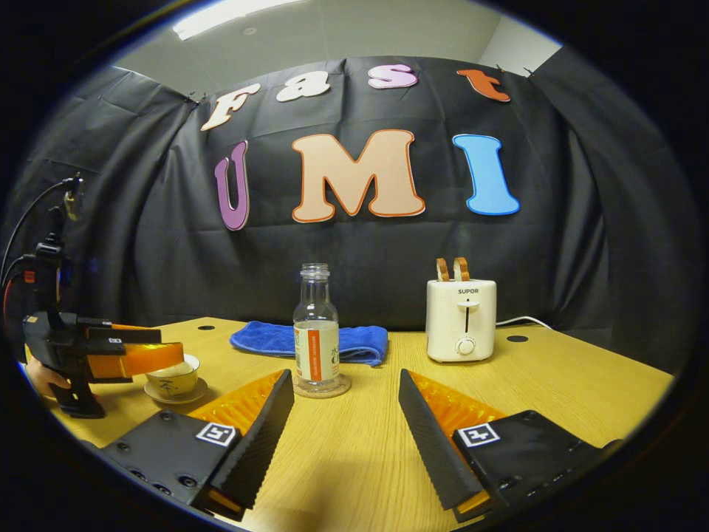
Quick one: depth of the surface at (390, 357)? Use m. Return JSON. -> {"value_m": 0.420}
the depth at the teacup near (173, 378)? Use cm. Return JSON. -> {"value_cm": 17.9}
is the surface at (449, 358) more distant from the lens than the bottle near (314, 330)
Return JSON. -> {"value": true}
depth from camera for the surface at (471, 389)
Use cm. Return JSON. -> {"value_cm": 25.5}
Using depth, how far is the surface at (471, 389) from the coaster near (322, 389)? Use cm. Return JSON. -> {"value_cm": 20.7}
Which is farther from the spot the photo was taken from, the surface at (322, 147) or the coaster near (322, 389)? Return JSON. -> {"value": "surface at (322, 147)"}
